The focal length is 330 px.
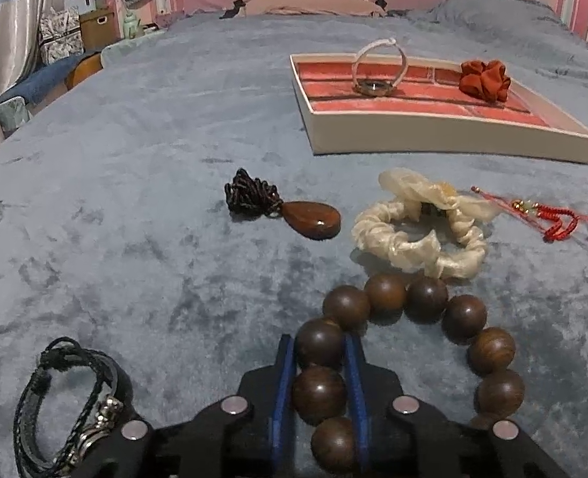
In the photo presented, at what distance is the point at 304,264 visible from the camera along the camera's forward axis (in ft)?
0.544

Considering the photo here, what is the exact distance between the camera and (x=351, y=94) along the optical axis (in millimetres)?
359

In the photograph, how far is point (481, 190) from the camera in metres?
0.209

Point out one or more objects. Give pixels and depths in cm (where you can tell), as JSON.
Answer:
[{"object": "white bangle", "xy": [379, 64]}, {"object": "cream tray", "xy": [452, 140], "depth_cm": 24.3}, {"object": "rust-red scrunchie", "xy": [486, 81], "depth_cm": 35.2}, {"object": "cream scrunchie", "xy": [419, 238]}, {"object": "grey-blue plush blanket", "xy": [114, 224], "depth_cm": 19.6}]

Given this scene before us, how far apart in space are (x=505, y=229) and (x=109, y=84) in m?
0.656

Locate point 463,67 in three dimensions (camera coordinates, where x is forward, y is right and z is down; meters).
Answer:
(0.398, 0.246, -0.259)

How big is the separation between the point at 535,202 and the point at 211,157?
0.246m

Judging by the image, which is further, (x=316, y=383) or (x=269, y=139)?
(x=269, y=139)

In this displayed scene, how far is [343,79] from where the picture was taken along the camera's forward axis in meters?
0.405

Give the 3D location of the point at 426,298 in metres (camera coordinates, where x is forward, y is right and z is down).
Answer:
(0.129, 0.055, 0.025)

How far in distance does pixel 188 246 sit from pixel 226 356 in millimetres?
73

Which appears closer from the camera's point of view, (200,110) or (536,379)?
(536,379)

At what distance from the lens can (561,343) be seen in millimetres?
115

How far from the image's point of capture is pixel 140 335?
0.137 m

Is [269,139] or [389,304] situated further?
[269,139]

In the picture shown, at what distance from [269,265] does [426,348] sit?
8.6 cm

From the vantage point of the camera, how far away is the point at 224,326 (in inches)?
5.52

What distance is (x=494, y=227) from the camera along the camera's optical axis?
17.6 cm
